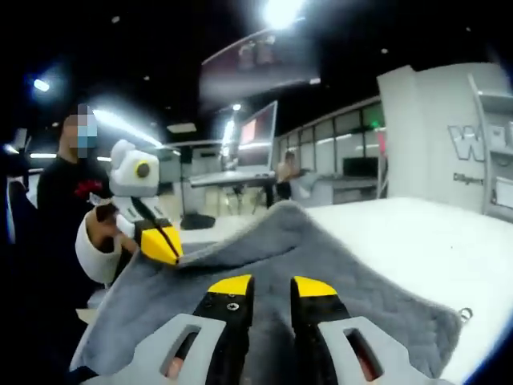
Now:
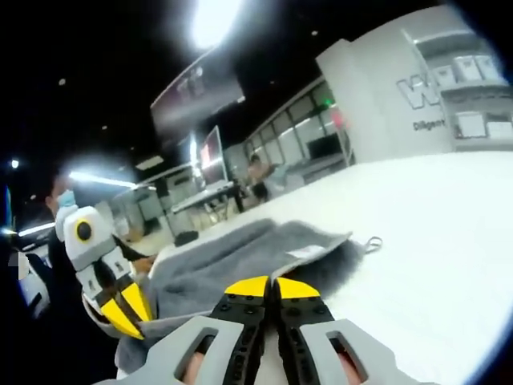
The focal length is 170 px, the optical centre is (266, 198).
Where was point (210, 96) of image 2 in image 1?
[275, 69]
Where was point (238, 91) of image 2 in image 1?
[312, 70]
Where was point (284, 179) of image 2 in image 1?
[312, 186]
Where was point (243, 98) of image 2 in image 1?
[317, 80]
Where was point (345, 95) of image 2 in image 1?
[396, 122]
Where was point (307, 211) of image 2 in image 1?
[363, 241]
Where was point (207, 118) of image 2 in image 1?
[263, 92]
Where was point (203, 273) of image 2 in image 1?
hidden
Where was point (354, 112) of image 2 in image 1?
[400, 143]
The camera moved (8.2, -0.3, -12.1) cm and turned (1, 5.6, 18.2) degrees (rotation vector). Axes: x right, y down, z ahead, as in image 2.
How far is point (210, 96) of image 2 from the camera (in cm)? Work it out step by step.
In image 1: (275, 69)
Lens distortion: too large to triangulate
Depth by eye: about 58.4 cm
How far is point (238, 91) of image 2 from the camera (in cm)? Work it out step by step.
In image 1: (312, 70)
Lens distortion: too large to triangulate
Depth by eye: about 54.0 cm
